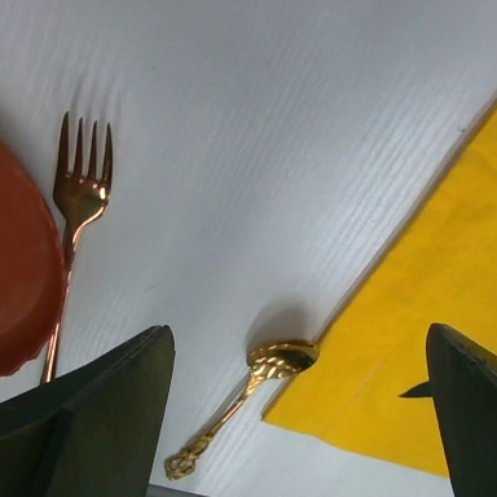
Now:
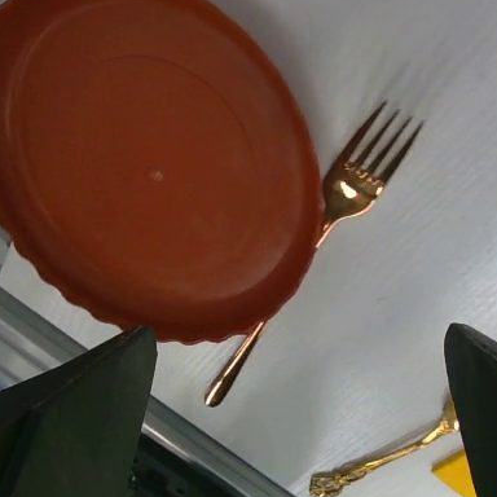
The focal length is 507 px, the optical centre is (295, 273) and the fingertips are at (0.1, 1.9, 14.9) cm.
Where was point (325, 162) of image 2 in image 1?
[47, 177]
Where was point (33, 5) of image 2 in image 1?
out of view
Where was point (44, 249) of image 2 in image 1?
out of view
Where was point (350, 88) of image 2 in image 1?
[42, 106]
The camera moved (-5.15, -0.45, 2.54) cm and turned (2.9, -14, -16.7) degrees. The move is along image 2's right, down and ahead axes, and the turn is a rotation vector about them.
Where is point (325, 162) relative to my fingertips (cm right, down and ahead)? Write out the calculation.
Same point in image 1: (47, 177)
Lens distortion: small
Without the rotation = (47, 177) rotated by (-2.9, 14, 16.7) degrees = (217, 165)
Shift in x = 217 - 325 = -108 px
Pixels from centre = 217 - 295 = -78 px
Depth = (focal length * move right - pixels from centre * move ahead) / shift = (507 * (-5.15) - (-78) * 2.54) / (-108) = (-2611.05 - (-198.12)) / (-108) = -2412.93 / (-108) = 22.3 cm
Right of the camera = (x - centre x) * depth / focal length = (325 - 295) * 22.3 / 507 = 1.3 cm
Down from the camera = (y - centre y) * depth / focal length = (162 - 273) * 22.3 / 507 = -4.9 cm
From the fingertips = (right, down, depth) - fingertips = (1.3, -4.9, 22.3) - (0.1, 1.9, 14.9) = (1.2, -6.8, 7.4) cm
Is that point where the fingertips would close? no
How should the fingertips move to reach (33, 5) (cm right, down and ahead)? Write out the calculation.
Same point in image 1: out of view, so can't triangulate
Estimated depth ≈ 20.7 cm
Right of the camera ≈ -10.9 cm
Down from the camera ≈ -11.1 cm
From the fingertips = (right, down, depth) - fingertips = (-10.9, -11.1, 20.7) - (0.1, 1.9, 14.9) = (-11.0, -13.0, 5.8) cm
Is that point where the fingertips would close? no
